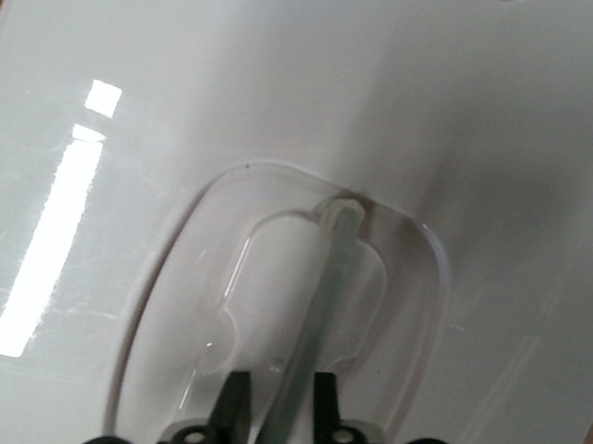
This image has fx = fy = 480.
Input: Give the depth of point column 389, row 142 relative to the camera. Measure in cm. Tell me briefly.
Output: The estimated depth of point column 389, row 142 from the camera is 15.5 cm.
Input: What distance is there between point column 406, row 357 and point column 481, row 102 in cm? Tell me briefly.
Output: The real-world distance between point column 406, row 357 and point column 481, row 102 is approximately 9.0 cm.
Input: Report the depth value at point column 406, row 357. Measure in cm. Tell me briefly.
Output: From the lens, point column 406, row 357 is about 16.3 cm away.
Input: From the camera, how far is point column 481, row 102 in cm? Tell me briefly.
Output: The camera sees point column 481, row 102 at a depth of 15.6 cm.
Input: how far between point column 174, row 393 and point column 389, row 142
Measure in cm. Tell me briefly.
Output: distance from point column 174, row 393 to point column 389, row 142 is roughly 10.9 cm
